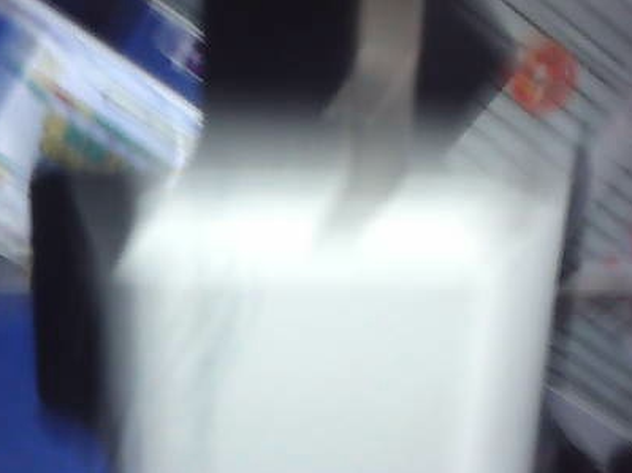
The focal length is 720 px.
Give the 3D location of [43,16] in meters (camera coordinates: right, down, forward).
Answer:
(-0.229, -0.185, 0.600)

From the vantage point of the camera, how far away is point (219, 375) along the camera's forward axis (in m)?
0.07

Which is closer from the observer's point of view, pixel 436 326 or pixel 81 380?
pixel 436 326

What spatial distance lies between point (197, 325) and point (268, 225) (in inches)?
0.50

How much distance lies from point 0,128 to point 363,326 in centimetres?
62.7

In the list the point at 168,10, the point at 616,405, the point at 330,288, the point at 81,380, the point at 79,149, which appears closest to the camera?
the point at 330,288

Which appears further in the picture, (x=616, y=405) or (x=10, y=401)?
(x=616, y=405)

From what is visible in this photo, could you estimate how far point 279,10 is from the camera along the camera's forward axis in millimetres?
148

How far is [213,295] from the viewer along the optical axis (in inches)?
2.84

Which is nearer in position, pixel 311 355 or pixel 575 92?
pixel 311 355

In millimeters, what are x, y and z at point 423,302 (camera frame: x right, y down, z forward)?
(11, 7, 73)

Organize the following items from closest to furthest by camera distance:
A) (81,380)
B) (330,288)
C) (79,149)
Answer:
(330,288) → (81,380) → (79,149)

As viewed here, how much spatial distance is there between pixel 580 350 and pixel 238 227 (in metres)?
2.07

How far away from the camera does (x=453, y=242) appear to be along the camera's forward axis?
0.237ft

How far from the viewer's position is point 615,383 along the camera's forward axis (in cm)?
202.6

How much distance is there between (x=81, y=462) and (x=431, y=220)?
76.1 centimetres

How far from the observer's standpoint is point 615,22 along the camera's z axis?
1674 millimetres

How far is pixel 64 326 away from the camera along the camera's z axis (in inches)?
5.63

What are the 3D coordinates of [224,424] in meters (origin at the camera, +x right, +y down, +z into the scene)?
(-0.010, 0.020, 0.077)

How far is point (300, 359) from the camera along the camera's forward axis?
7.5 centimetres

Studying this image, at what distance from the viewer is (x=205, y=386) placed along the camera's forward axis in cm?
7.5

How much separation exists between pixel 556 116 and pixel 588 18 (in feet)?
0.74

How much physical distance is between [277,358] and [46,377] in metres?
0.09
